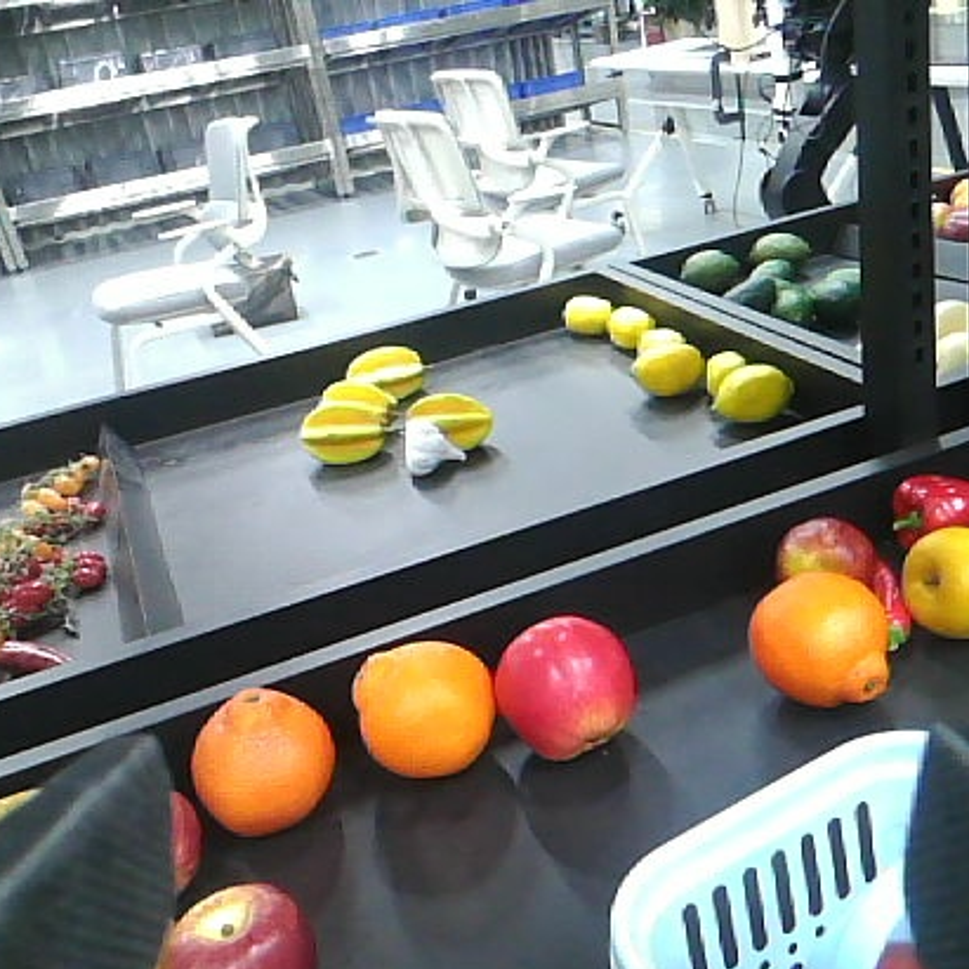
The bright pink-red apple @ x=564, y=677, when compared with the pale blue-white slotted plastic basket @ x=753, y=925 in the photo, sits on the left.
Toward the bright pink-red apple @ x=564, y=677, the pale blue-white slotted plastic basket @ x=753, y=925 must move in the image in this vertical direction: up.
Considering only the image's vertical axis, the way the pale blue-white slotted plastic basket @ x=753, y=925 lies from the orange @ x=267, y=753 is down.
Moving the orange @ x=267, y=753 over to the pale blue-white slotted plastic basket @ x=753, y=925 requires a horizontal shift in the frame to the right.
